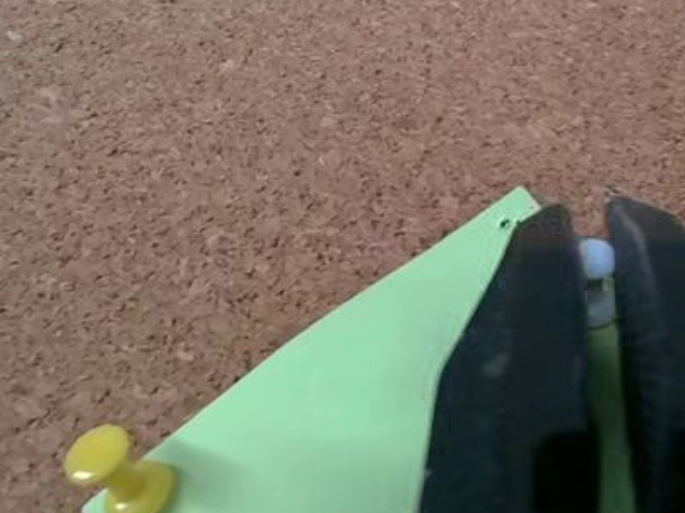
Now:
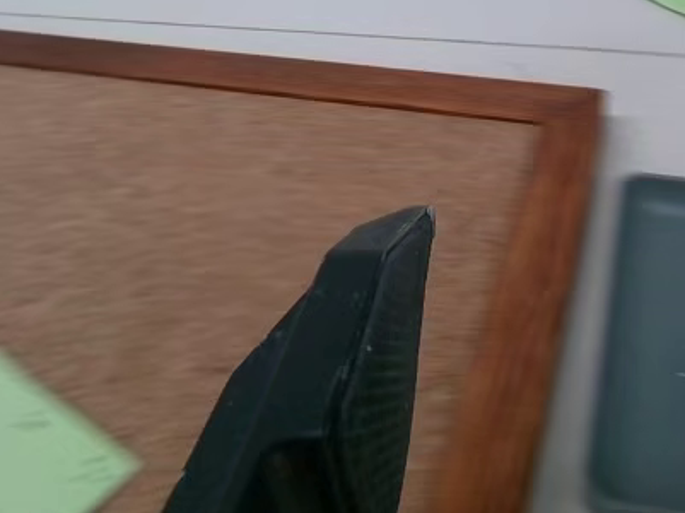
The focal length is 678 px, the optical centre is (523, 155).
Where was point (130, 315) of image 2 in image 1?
[662, 163]
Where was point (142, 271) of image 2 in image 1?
[658, 109]
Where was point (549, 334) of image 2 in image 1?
out of view
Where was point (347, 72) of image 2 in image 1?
out of view
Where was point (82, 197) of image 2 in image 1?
[544, 8]
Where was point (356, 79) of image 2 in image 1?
out of view
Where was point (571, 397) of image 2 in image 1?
out of view
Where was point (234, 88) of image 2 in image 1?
out of view
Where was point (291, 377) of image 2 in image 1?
on the gripper
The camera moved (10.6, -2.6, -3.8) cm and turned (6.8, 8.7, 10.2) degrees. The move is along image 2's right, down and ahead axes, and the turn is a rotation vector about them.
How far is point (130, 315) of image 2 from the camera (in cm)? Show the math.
Match in image 1: (662, 163)
Lens distortion: small
Corrected for the turn = (662, 163) rotated by (-6.8, -8.7, -10.2) degrees = (564, 227)
Shift in x = 564 - 130 = 434 px
Pixels from centre = 564 - 523 = 41 px
Depth = (focal length · move right - pixels from centre · move ahead) / shift = (678 · 10.6 - 41 · (-3.8)) / 434 = (7186.8 - (-155.8)) / 434 = 7342.6 / 434 = 16.9 cm
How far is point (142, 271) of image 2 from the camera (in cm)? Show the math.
Match in image 1: (658, 109)
Lens distortion: small
Corrected for the turn = (658, 109) rotated by (-6.8, -8.7, -10.2) degrees = (551, 176)
Shift in x = 551 - 142 = 409 px
Pixels from centre = 551 - 523 = 28 px
Depth = (focal length · move right - pixels from centre · move ahead) / shift = (678 · 10.6 - 28 · (-3.8)) / 409 = (7186.8 - (-106.4)) / 409 = 7293.2 / 409 = 17.8 cm
